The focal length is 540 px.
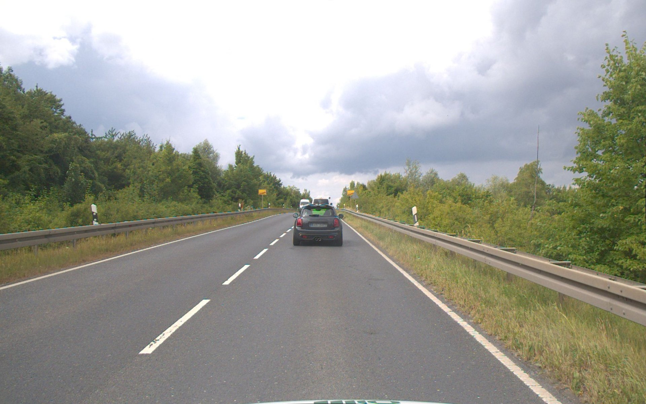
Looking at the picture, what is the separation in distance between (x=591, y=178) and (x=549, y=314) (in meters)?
4.27

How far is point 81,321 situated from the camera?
6.90 metres

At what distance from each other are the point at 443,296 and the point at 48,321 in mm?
5700

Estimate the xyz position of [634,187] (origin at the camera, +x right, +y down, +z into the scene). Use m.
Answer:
(5.63, -0.19, 10.01)

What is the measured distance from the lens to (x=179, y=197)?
1475 inches

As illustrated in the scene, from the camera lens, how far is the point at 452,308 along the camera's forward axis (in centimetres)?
784

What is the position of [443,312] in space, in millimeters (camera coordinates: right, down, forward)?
(1596, 1503, 7521)

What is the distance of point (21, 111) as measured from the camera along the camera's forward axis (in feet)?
134

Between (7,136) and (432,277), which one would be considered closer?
(432,277)

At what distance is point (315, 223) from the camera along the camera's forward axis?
728 inches

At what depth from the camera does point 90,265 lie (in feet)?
41.0

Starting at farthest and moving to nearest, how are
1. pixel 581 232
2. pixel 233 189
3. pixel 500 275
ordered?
pixel 233 189
pixel 581 232
pixel 500 275

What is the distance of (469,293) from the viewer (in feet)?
27.3

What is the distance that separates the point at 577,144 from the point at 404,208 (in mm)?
21624

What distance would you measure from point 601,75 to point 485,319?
21.8 feet

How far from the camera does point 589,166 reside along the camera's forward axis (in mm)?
10121

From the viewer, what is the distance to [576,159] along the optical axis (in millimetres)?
10761

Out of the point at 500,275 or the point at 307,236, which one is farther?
the point at 307,236

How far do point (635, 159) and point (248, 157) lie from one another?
67.2 metres

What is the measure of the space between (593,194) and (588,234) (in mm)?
732

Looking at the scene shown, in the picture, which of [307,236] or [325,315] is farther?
[307,236]

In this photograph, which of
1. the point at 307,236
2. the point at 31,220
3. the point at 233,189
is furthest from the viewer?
the point at 233,189

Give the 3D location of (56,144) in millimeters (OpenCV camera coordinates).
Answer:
(-23922, -4537, 47851)
